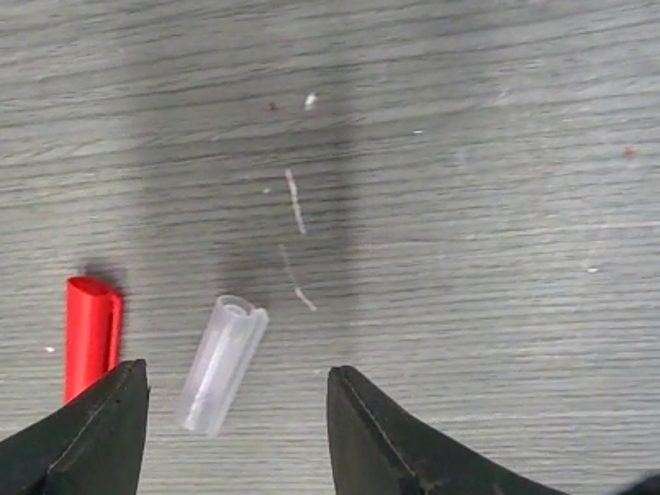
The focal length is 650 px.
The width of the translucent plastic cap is 1.5 centimeters.
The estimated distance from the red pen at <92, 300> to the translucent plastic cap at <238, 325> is 4.0 centimeters.
